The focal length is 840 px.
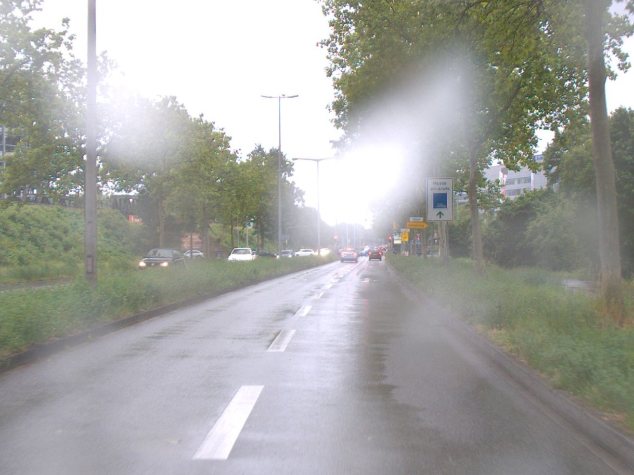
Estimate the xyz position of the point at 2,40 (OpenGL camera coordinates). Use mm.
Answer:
(-10182, 6080, -27418)

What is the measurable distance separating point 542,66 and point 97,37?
12.3 metres

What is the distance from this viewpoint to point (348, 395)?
27.8 feet

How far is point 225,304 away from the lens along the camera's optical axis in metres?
20.1

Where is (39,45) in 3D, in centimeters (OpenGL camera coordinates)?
(-880, 581, -2688)

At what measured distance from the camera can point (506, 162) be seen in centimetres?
3922

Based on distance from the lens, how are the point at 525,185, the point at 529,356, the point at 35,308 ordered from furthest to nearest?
the point at 525,185, the point at 35,308, the point at 529,356

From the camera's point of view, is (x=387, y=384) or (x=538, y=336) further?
(x=538, y=336)

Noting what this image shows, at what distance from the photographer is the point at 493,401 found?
319 inches

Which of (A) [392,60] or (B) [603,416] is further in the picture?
(A) [392,60]

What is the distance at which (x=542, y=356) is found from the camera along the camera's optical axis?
9569 millimetres

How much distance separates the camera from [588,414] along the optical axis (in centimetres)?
718

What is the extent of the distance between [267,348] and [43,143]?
3274 cm

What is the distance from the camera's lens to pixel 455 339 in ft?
43.9

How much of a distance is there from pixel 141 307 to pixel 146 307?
0.31 meters

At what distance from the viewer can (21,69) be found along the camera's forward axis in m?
28.3

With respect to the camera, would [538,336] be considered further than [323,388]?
Yes

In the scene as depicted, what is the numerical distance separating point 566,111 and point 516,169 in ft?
53.1

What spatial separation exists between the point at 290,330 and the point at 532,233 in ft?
127

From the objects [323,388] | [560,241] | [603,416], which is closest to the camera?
[603,416]

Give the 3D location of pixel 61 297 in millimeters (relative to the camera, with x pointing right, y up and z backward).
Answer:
(-4085, -904, -13487)

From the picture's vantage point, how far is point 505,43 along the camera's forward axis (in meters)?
15.9

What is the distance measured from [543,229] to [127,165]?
24.1 meters
